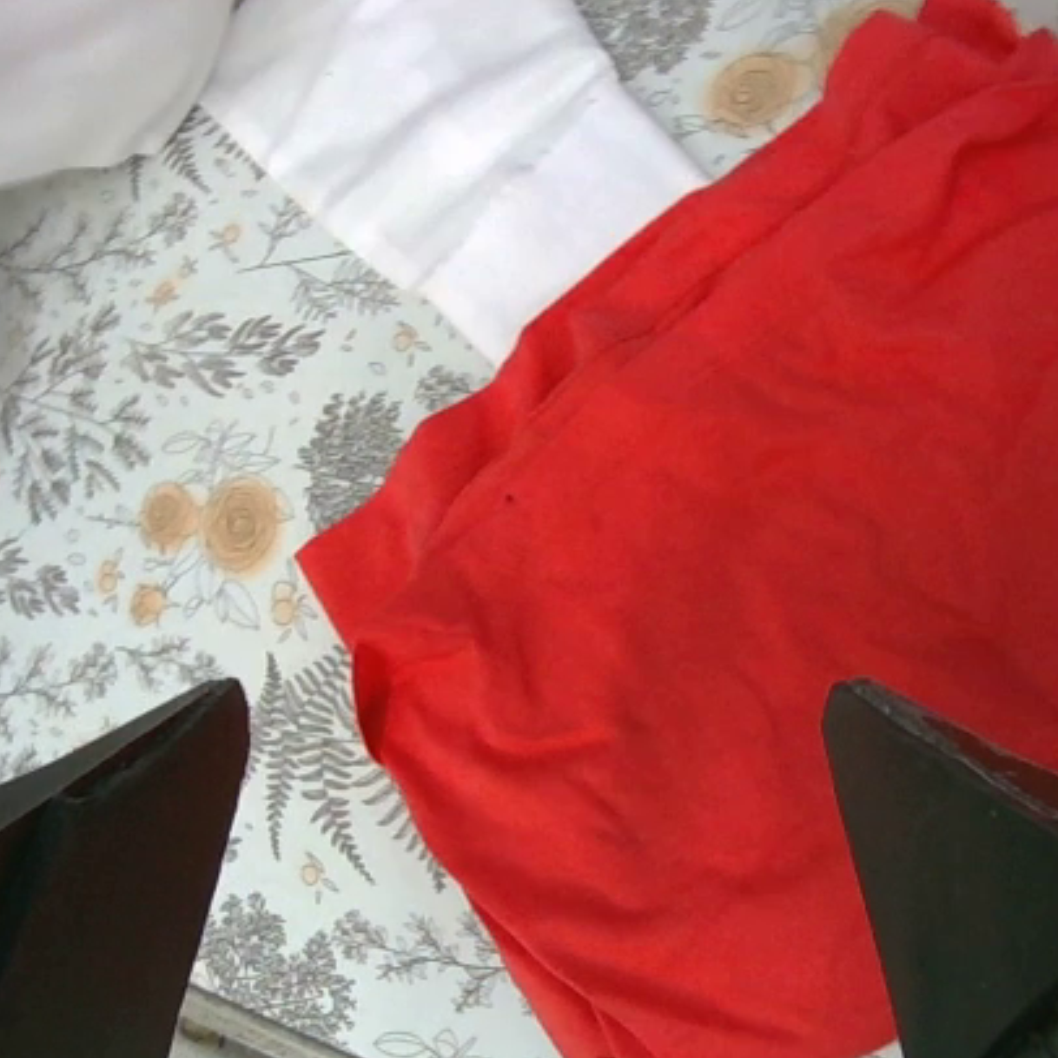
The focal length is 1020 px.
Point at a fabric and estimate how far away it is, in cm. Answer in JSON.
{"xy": [413, 74], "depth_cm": 40.3}
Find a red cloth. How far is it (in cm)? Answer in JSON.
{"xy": [968, 407], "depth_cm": 28.4}
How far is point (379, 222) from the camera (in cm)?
39.8
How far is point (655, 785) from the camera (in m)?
0.304
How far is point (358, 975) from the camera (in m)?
0.367
